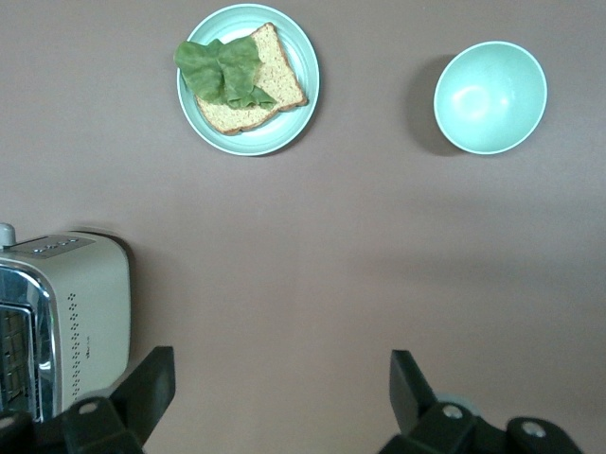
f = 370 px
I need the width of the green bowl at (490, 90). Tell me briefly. Side to side, the width of the green bowl at (490, 90) is about 0.131 m.
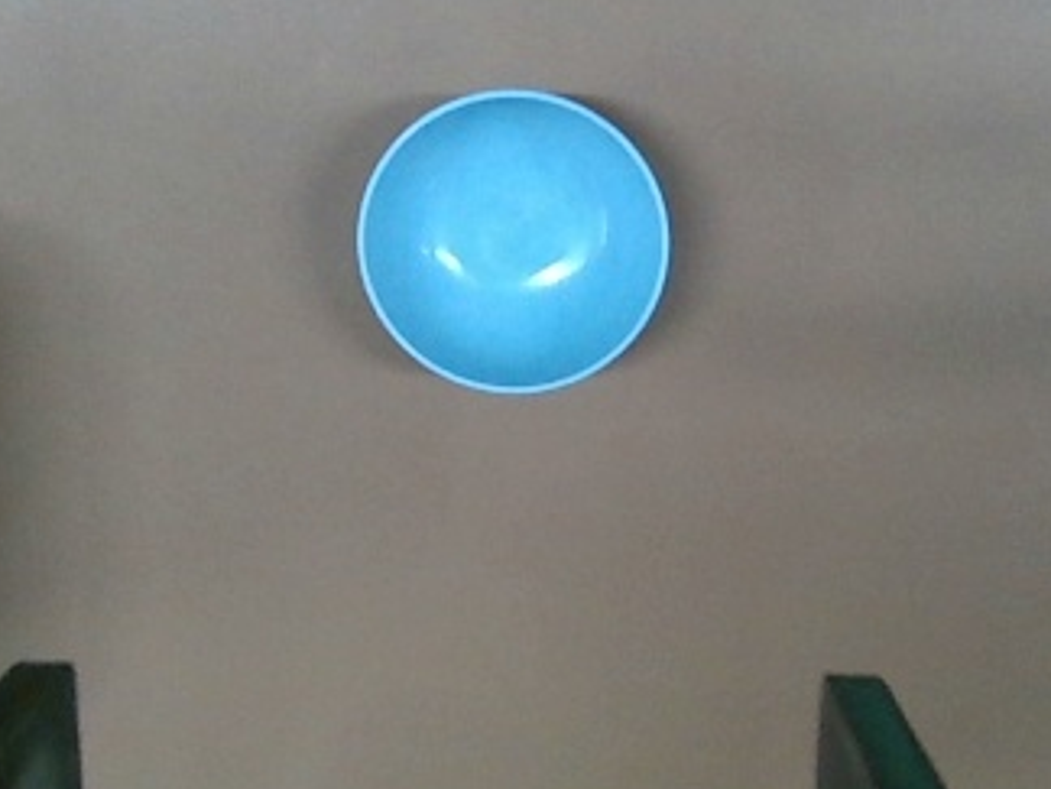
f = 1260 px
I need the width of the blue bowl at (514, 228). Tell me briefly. Side to side, the width of the blue bowl at (514, 228) is about 0.138 m.
